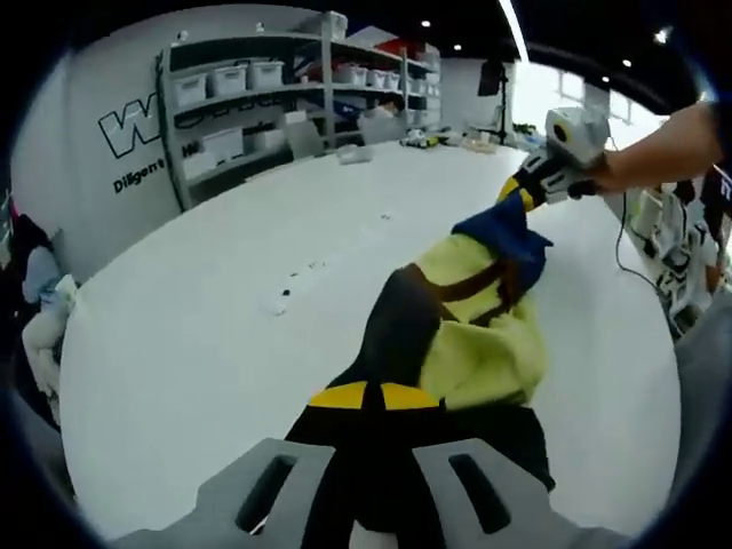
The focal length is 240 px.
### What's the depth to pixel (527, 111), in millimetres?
3604 millimetres

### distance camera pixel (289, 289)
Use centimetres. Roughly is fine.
29 centimetres

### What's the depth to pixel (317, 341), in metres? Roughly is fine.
0.23 metres

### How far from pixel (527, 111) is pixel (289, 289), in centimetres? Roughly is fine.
605 centimetres

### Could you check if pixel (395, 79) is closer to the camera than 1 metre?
no

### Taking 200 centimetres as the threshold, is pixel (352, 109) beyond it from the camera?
yes

